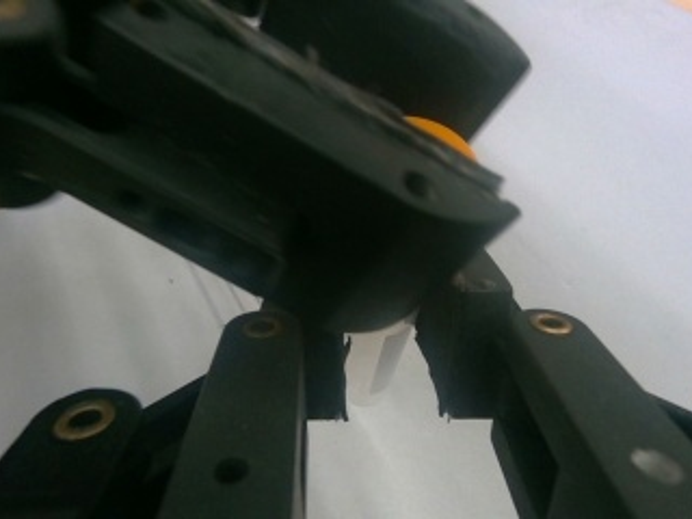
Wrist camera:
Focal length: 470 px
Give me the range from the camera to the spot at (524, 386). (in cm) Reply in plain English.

The z-distance from the camera to the spot at (524, 386) is 8cm.

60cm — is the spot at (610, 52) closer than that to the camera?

Yep

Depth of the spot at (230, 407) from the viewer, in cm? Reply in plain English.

The range from the camera to the spot at (230, 407) is 6cm.

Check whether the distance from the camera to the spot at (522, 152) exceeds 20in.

Nope

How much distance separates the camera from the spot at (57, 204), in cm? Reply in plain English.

The depth of the spot at (57, 204) is 24cm.

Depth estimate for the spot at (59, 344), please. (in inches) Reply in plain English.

From the lens, the spot at (59, 344) is about 8in away.

